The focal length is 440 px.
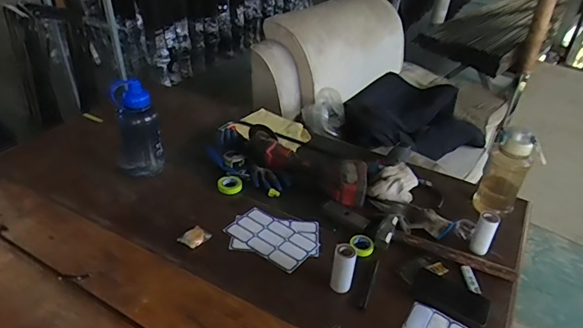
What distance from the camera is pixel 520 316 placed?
1.78m

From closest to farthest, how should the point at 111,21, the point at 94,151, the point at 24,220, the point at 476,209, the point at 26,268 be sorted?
the point at 26,268 < the point at 24,220 < the point at 476,209 < the point at 94,151 < the point at 111,21

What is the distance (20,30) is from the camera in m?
2.16

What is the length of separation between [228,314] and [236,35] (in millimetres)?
2213

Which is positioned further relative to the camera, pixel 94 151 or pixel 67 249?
pixel 94 151

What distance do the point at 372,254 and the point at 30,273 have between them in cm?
73.1

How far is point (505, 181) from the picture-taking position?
1.08m

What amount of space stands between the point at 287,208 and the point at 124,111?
0.49 meters

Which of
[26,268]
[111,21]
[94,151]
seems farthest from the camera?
[111,21]

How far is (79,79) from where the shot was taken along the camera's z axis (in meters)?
2.34

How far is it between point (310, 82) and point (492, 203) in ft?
3.26

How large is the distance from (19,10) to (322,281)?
2.05 meters

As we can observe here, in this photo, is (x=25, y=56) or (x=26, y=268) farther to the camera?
(x=25, y=56)

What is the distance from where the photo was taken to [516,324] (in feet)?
5.73

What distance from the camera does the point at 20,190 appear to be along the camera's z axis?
1130 millimetres

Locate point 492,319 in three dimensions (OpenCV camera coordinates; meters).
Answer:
(0.401, 0.310, 0.876)

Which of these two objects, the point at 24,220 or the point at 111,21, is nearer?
the point at 24,220

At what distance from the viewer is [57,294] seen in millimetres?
878

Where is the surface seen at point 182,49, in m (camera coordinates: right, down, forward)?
(-0.564, -0.591, 2.274)

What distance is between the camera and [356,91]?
2456 mm

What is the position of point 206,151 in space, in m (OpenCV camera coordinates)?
(-0.250, -0.035, 1.289)

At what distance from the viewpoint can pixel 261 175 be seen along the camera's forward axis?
121.3cm

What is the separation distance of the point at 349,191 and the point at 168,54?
140.6cm
